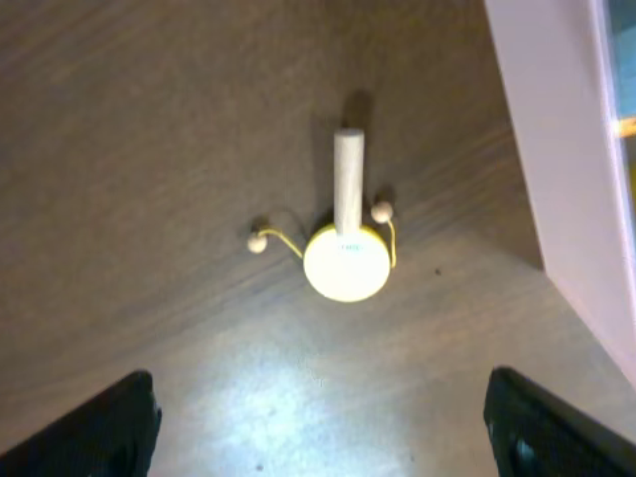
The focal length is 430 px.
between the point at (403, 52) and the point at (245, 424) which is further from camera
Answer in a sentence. That's the point at (245, 424).
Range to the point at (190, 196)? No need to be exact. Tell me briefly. 0.26 m, roughly.
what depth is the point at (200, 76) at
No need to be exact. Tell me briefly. Estimated at 0.23 m.
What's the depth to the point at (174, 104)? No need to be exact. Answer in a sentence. Its depth is about 0.24 m.
